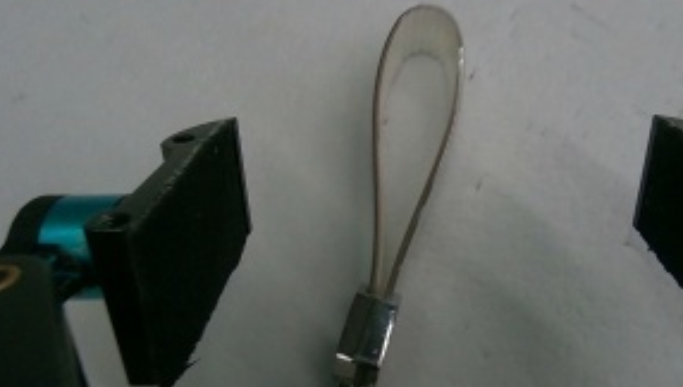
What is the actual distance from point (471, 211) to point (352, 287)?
3.4 centimetres

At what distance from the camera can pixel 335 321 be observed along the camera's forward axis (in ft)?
0.37

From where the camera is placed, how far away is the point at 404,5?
5.91 inches

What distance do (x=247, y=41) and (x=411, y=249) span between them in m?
0.07

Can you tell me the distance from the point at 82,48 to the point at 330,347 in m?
0.10

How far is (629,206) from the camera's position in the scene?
12.1 centimetres

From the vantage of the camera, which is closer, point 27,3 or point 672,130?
point 672,130

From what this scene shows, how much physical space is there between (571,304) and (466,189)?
0.116ft

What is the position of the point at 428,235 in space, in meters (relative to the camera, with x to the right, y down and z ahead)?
(0.021, 0.010, 0.120)

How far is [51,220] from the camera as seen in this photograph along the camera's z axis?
0.266 feet

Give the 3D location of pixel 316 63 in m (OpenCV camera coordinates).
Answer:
(-0.006, -0.036, 0.142)

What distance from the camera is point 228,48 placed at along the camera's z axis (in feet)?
0.48

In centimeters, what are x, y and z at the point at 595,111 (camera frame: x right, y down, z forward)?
(6.9, -2.2, 13.2)

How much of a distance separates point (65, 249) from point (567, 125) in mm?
114

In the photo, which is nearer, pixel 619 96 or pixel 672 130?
pixel 672 130

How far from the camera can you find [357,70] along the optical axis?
0.462 ft

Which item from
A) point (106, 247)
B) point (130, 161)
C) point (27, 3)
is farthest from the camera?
point (27, 3)

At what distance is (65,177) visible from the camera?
0.428ft

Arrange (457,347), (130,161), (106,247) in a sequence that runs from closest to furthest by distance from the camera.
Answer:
(106,247) → (457,347) → (130,161)

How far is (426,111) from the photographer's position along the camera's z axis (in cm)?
13.4

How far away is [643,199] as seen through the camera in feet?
0.32

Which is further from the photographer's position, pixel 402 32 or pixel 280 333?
pixel 402 32

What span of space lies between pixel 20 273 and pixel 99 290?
11mm
